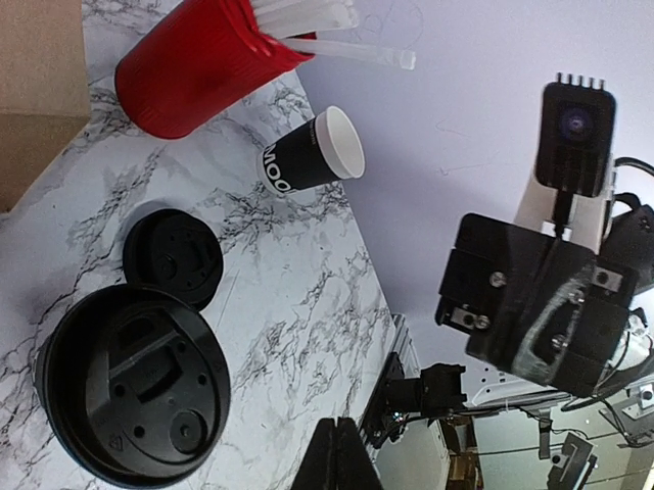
1. Please provide the x, y, z coordinates, in cm, of the red cup in a frame centered at the closed fingertips of the gripper and aligned with the camera (x right, y down, z forward).
-9.2, -19.2, 11.4
2. Estimate the black lid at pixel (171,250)'s position minus the fingertip point, component-wise along the camera axes x right, y down, z forward, in cm.
-12.4, -5.4, 14.9
